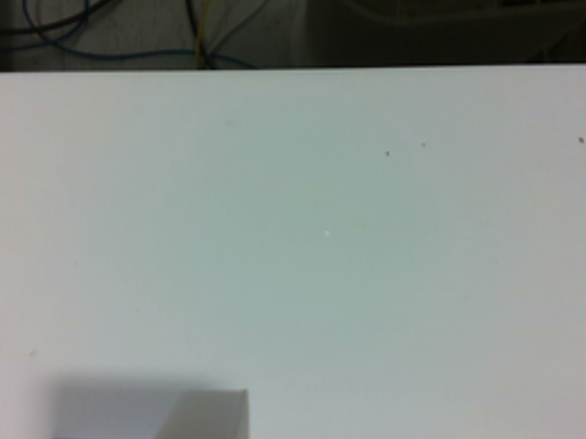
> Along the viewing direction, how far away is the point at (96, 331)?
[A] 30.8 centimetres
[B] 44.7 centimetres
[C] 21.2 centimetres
A
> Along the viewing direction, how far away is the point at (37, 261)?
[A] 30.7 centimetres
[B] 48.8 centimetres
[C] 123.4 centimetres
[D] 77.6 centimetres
A
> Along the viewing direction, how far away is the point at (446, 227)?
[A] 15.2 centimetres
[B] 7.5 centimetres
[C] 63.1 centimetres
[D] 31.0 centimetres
D
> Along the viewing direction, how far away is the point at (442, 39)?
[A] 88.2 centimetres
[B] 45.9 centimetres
A
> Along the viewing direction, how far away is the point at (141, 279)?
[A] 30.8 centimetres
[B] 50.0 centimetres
A
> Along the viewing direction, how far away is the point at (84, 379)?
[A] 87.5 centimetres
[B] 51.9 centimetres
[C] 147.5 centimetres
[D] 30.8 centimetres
D
